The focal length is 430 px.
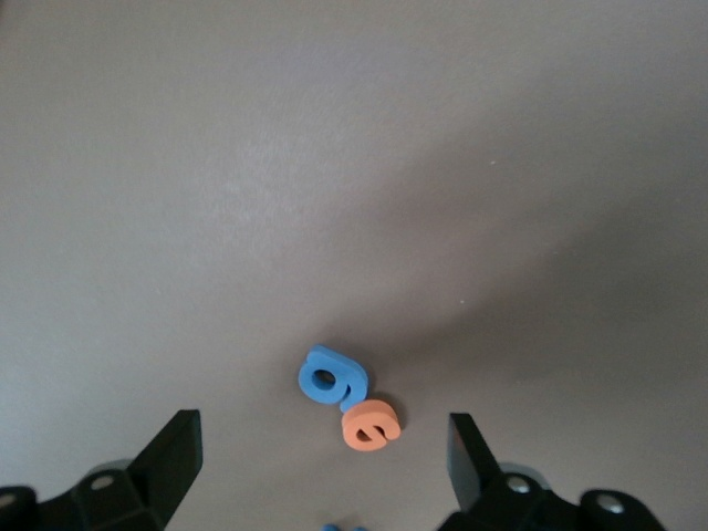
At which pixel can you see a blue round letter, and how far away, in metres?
[333, 377], 0.207 metres

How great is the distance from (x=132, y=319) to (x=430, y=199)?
0.158 meters

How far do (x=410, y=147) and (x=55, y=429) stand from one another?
240 mm

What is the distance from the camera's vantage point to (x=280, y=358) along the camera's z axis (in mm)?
208

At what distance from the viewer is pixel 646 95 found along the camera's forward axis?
0.168 meters

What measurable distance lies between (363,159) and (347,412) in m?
0.115

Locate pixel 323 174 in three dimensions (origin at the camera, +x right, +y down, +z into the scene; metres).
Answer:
(-0.015, -0.041, 0.189)

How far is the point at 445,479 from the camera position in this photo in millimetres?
210

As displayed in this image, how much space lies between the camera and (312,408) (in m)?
0.211

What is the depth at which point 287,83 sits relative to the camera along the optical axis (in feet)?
0.602

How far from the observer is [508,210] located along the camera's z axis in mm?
183

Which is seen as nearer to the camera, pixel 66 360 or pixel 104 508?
pixel 104 508

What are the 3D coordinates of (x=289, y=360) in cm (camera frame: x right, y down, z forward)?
(-3.3, 4.5, 20.7)

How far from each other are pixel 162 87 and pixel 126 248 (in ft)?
0.253

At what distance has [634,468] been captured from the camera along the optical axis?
0.650 feet

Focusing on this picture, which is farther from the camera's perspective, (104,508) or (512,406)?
(512,406)

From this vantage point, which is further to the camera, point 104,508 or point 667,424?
point 667,424

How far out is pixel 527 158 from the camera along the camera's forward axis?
17.8 cm
